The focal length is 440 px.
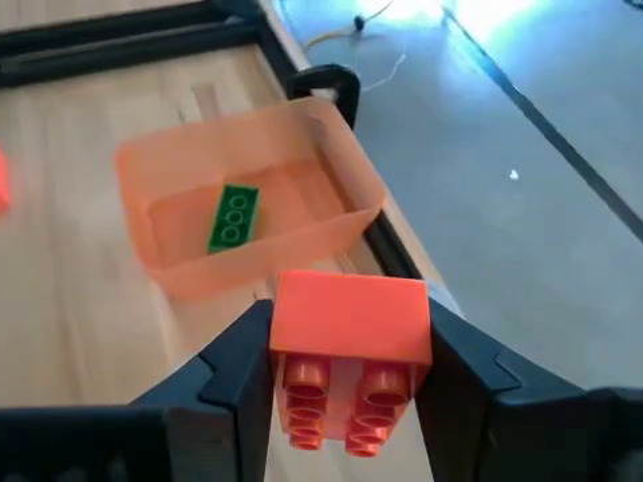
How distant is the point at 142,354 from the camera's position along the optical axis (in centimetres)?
30.8

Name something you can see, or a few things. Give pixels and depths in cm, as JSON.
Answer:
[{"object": "green block", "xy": [236, 218], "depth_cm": 35.8}, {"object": "red-orange block", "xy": [347, 351], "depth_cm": 8.4}]

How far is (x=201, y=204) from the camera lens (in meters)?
0.382

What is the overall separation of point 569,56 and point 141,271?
7.742 feet

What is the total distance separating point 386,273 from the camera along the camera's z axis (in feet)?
1.196

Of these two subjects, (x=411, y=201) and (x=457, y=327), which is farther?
(x=411, y=201)

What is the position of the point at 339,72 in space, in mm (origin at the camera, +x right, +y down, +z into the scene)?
(18, -174, 449)

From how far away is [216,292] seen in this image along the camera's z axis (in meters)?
0.339

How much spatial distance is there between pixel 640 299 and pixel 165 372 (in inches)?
62.28

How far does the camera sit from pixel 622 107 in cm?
191.8

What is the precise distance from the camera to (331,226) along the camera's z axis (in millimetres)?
325

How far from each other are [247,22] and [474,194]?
1250 millimetres

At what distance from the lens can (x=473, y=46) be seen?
206.1 cm

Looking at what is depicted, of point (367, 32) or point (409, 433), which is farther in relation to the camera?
point (367, 32)

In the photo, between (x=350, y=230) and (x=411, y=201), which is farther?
(x=411, y=201)

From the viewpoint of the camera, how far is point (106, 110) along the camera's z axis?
1.405ft

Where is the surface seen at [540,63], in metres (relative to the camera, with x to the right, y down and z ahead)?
(1.002, -0.815, 2.038)

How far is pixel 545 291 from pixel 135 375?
1378 mm
